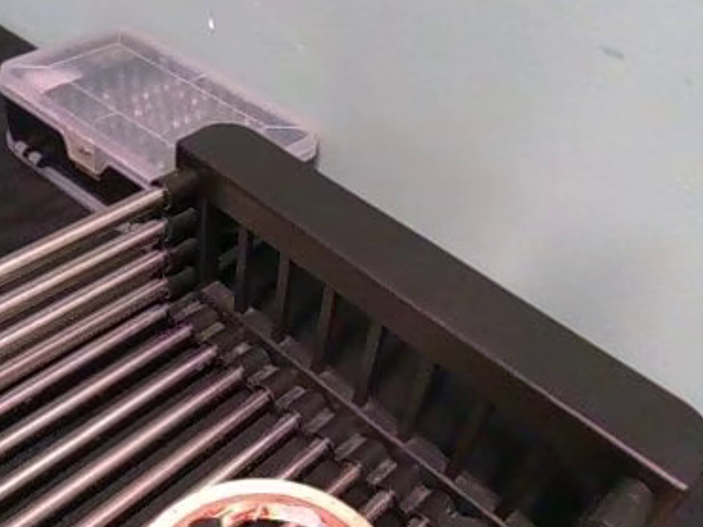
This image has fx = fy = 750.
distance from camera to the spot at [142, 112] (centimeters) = 38.4
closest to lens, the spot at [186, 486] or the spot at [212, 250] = spot at [186, 486]
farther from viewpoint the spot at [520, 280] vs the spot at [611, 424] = spot at [520, 280]
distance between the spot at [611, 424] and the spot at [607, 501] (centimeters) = 2.2
